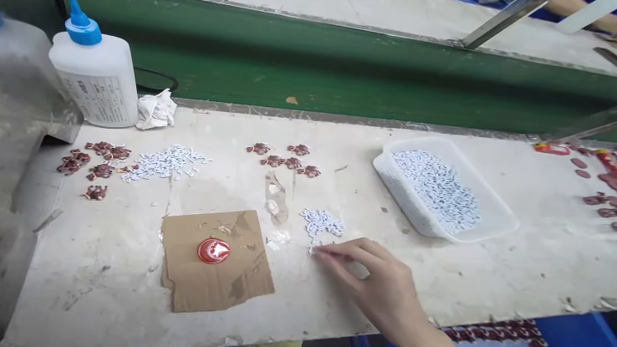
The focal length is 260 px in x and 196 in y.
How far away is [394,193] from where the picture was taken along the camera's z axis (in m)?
0.485

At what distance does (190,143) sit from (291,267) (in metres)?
0.265

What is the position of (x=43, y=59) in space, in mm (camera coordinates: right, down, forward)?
(-243, -145, 178)

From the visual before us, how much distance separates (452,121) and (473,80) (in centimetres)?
22.9

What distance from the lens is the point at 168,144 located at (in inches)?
13.22

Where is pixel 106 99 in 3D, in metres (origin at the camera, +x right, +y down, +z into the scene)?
(-0.224, -0.113, 0.240)

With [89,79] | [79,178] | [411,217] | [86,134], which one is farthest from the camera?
[411,217]

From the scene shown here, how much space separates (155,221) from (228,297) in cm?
14.4

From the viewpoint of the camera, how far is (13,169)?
15.0 cm

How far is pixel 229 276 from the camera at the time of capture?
0.978 feet

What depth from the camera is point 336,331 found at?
339 millimetres

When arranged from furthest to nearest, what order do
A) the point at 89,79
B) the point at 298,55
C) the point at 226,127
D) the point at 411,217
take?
1. the point at 298,55
2. the point at 411,217
3. the point at 226,127
4. the point at 89,79

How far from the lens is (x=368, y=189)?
0.486m

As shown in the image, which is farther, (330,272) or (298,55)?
(298,55)

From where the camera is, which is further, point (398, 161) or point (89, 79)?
point (398, 161)

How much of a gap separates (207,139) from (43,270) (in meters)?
0.294

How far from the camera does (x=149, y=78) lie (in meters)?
0.340

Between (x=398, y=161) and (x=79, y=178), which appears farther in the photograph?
(x=398, y=161)

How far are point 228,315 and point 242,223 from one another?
136 mm

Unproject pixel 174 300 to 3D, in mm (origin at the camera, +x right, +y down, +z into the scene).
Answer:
(-143, 186, 257)

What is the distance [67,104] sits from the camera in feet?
0.759

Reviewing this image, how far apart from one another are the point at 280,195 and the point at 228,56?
376 mm

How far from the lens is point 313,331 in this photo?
0.323 metres
